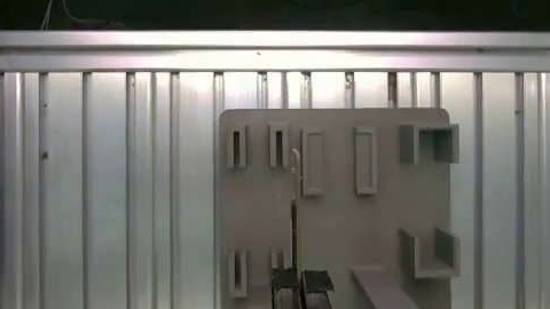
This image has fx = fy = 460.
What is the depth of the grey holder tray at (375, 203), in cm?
41.4
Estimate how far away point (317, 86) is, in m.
0.42
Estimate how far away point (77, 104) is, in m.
0.41
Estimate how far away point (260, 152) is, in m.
0.41
